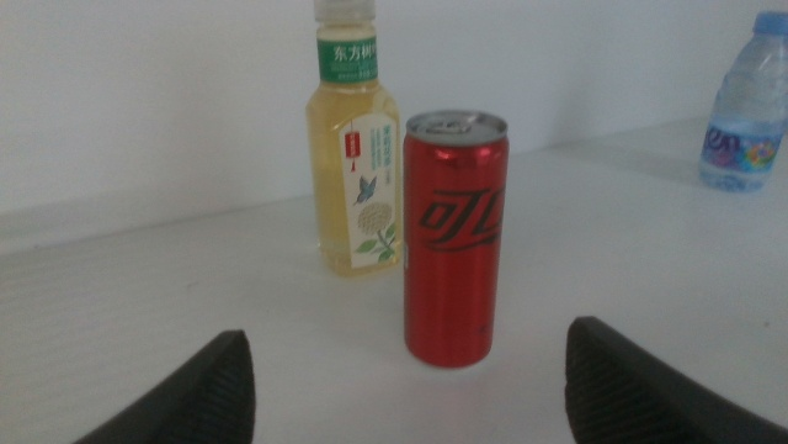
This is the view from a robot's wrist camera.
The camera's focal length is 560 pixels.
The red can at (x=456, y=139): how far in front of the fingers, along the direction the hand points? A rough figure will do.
It's 17 centimeters.

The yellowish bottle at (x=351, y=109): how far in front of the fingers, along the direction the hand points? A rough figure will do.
It's 27 centimeters.

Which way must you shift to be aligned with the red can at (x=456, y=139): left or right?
Looks like right.

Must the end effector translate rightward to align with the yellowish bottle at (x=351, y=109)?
No.

